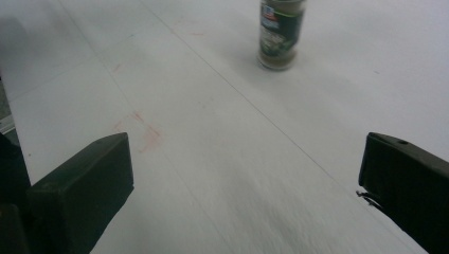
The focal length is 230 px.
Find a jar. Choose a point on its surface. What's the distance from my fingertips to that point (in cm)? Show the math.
Where the fingertips would meet: pixel (242, 140), depth ~ 11.2 cm
Jar: pixel (281, 13), depth ~ 18.2 cm
Forward = object depth - fingertip depth = 18.2 - 11.2 = 7.0 cm
Right of the fingertips ~ 3.6 cm
Down from the fingertips ~ -9.7 cm
Distance = sqrt(forward**2 + right**2 + down**2) = sqrt(7.0**2 + 3.6**2 + (-9.7)**2) = 12.5 cm
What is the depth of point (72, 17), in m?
0.32
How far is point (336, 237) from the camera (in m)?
0.16
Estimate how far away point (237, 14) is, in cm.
29.3
